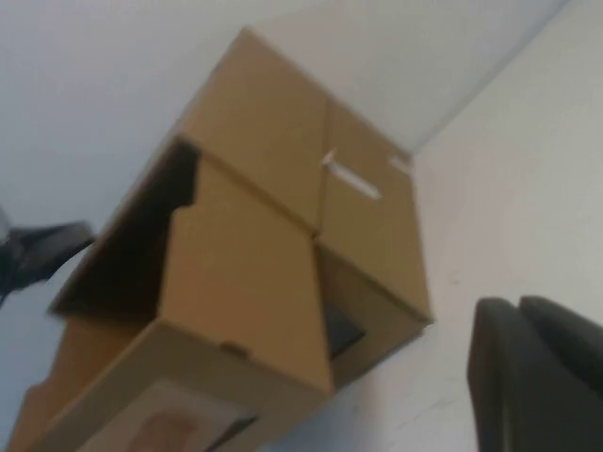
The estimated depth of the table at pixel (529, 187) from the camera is 56 centimeters.
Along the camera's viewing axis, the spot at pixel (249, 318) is 38 centimeters out.
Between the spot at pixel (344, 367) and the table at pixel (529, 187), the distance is 26 centimeters.
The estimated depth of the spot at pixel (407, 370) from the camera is 54 centimeters.
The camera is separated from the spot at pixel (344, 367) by 60 centimeters.
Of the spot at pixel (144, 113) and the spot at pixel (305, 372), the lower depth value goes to the spot at pixel (305, 372).
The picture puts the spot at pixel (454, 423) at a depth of 45 centimeters.
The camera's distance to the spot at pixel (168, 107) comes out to 87 centimeters.
